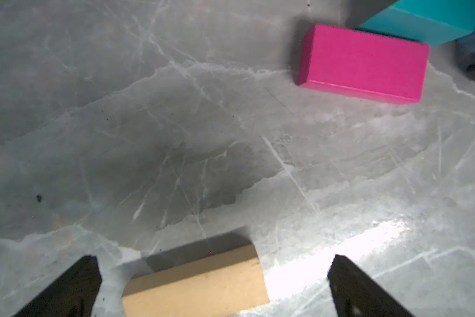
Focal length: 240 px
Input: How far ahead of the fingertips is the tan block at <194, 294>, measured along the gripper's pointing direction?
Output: 1.5 centimeters
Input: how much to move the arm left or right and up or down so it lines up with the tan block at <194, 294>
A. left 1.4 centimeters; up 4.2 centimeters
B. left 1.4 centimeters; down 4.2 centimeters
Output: B.
